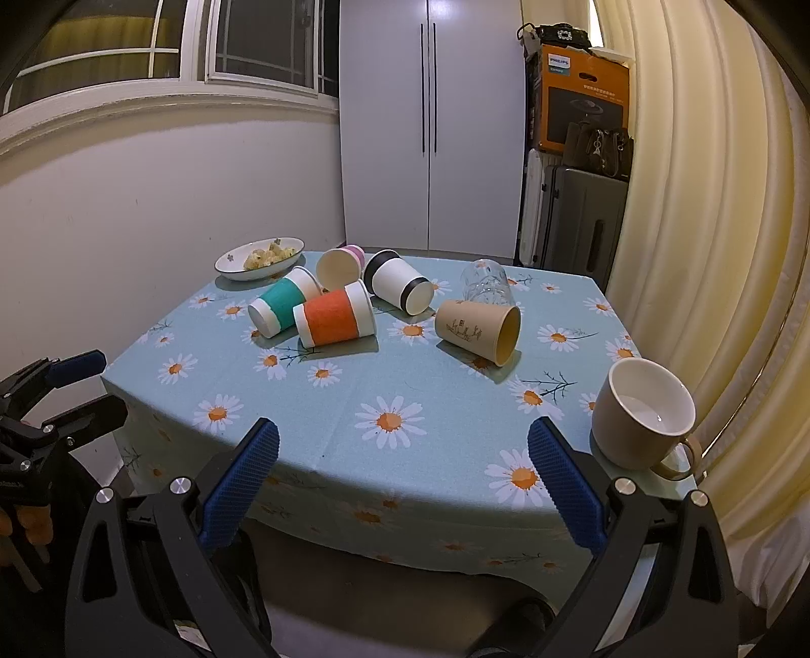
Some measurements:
Query: Always grabbing the rightmost remaining item in view, which of the beige paper cup located at (479, 329) or the pink cup located at (341, 266) gets picked second?
Result: the pink cup
Query: If the camera were focused on the pink cup located at (341, 266), would switching to the beige paper cup located at (479, 329) mean focusing nearer?
Result: yes
Query: Sweeping your eyes across this photo in one direction, from which side, left or right, should you start so that the orange-banded cup located at (336, 318) is seen before the beige paper cup located at (479, 329)?
Result: left
